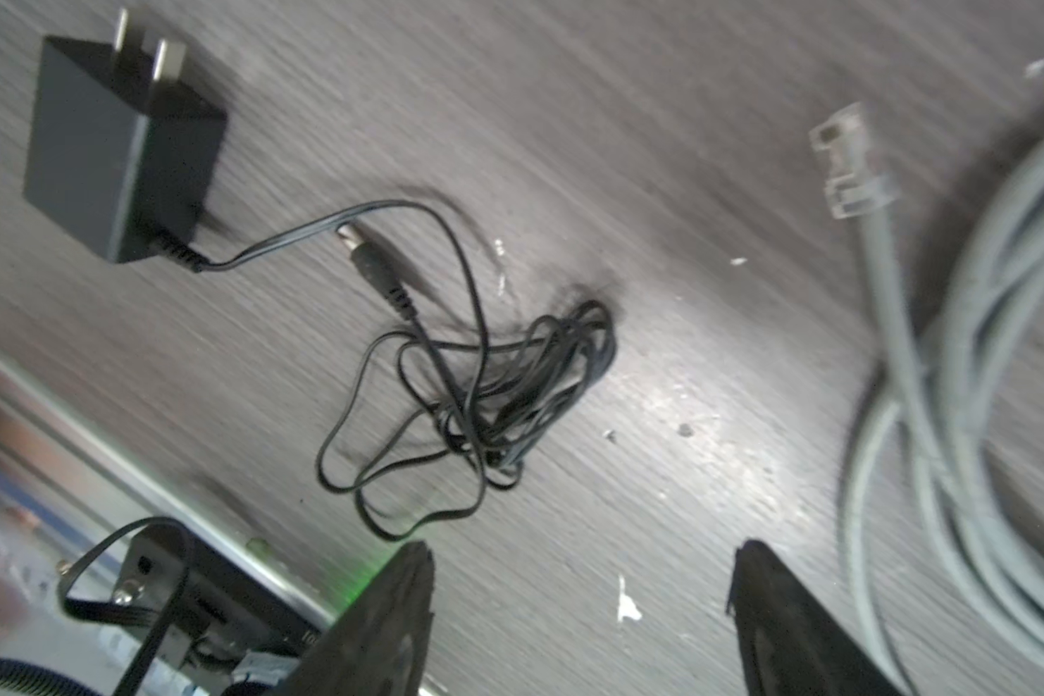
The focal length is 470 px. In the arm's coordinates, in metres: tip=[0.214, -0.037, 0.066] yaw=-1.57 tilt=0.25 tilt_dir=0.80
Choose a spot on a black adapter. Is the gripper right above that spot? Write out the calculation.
Black adapter: pixel (126, 133)
Going straight down, the gripper lands at: (604, 415)
Offset right in the picture ≈ -0.127 m
Offset up in the picture ≈ 0.080 m
Picture right, in the arm's axes = (cos(yaw), sin(yaw)) = (cos(-1.57), sin(-1.57)) = (0.001, -1.000)
Picture up, in the arm's axes = (-sin(yaw), cos(yaw)) = (1.000, 0.001)
Move = offset right × picture right + offset up × picture up = -0.127 × (0.001, -1.000) + 0.080 × (1.000, 0.001) = (0.080, 0.127) m
Target = tip + move = (0.214, -0.037) + (0.080, 0.127) = (0.294, 0.090) m
Length of the move = √(0.080² + 0.127²) = 0.150 m
Lined up (within 0.02 m)? 0.150 ≥ 0.02, so no
